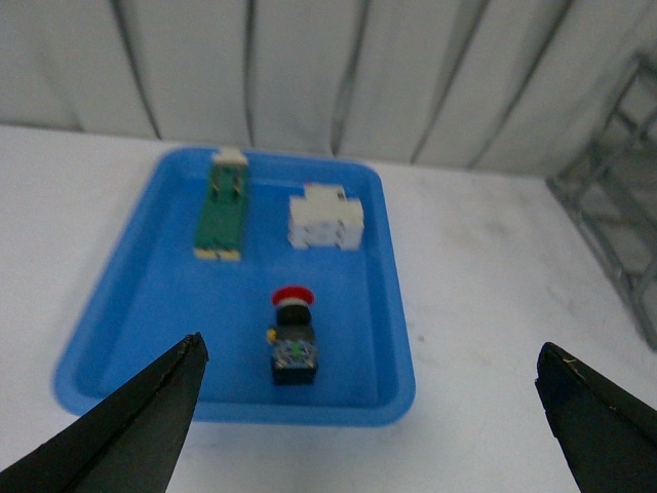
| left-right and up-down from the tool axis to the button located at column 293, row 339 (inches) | 1.4 to the left, 5.5 down |
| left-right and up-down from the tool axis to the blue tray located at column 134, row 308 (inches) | 6.9 to the left, 5.9 down |
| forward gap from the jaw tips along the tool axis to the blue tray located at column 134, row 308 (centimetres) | 20.5 |
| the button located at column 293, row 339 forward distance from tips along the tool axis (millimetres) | 155 |
